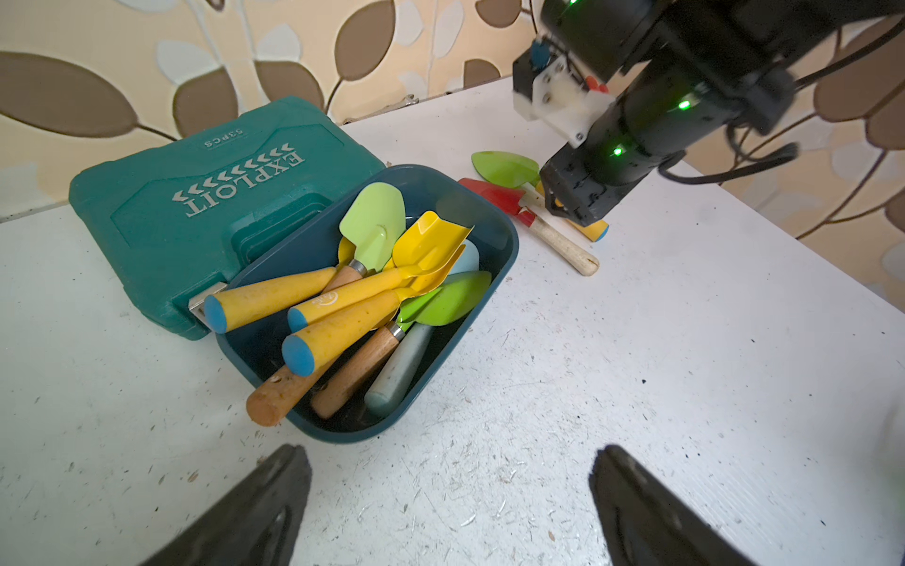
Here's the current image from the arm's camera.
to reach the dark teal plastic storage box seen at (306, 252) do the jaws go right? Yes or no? No
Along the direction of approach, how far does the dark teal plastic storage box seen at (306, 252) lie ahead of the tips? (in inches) 8.0 in
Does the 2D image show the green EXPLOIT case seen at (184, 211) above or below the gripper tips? Above
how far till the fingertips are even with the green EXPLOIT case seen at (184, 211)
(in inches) 8.6 in
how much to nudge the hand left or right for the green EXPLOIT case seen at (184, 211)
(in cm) Left by 24.0 cm
